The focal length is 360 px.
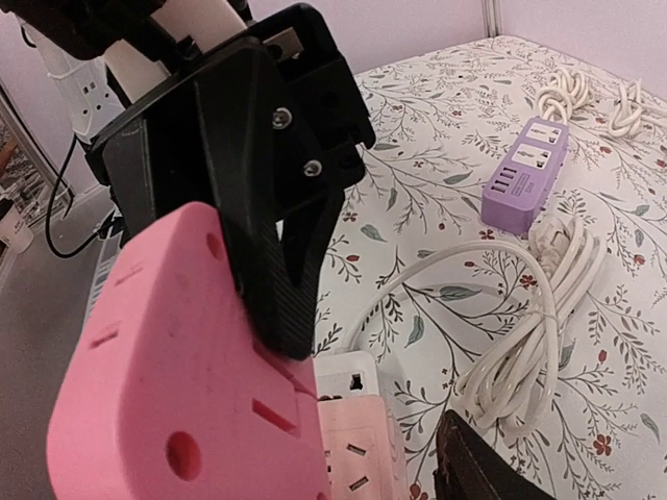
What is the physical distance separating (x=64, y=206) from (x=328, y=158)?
0.78 meters

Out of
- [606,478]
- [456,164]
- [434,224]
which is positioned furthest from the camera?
[456,164]

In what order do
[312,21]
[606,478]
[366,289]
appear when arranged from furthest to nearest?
[366,289], [606,478], [312,21]

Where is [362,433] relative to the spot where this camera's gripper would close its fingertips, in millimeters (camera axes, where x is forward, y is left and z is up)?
(31, -9, -19)

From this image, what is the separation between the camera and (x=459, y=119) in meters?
0.42

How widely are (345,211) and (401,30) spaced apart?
517 mm

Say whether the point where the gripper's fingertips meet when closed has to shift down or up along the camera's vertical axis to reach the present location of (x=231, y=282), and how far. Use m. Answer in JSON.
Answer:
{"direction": "up", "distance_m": 0.046}

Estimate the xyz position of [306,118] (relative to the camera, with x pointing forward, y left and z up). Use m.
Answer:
(0.115, 0.009, 0.044)

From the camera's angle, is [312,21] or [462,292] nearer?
[312,21]

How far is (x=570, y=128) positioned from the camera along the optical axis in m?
0.36

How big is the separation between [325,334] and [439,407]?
10.2 centimetres

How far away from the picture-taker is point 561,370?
194mm

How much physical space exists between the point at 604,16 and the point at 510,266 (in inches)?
20.43

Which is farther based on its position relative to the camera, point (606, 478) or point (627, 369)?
point (627, 369)

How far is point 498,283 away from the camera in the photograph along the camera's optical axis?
0.25 m

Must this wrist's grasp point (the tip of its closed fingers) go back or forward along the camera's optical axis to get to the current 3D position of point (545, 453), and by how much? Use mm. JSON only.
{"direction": "forward", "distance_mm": 70}

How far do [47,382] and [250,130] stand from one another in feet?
1.41

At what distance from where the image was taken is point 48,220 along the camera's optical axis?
0.36 m

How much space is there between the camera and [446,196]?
334mm

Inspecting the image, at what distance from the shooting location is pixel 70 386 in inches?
1.33

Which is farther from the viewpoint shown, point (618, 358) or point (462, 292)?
point (462, 292)

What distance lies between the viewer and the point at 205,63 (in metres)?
0.09

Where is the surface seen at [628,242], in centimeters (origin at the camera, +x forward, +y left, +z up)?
(23.6, -25.5, 0.5)

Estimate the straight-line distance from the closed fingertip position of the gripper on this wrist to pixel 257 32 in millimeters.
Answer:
129

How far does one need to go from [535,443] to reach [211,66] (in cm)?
24.5

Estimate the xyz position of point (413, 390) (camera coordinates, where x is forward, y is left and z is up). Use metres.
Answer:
(0.219, -0.052, -0.094)

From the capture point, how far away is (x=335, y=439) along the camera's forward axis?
125mm
